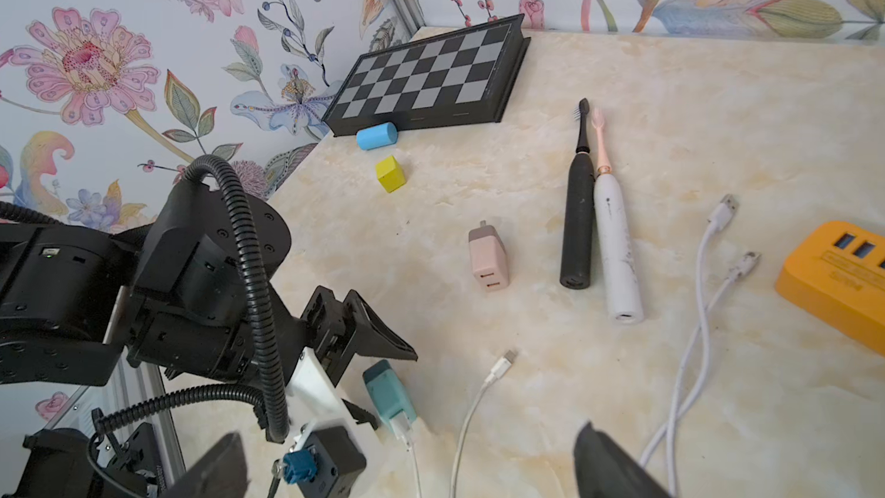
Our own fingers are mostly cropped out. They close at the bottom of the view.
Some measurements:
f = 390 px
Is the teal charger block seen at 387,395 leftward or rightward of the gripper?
left
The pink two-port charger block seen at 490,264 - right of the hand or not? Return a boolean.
true
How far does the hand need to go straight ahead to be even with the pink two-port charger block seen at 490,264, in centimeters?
24.7 centimetres
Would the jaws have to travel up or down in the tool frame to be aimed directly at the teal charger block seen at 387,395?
down
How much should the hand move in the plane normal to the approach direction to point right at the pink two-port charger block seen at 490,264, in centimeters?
6.7 centimetres right, 9.3 centimetres down
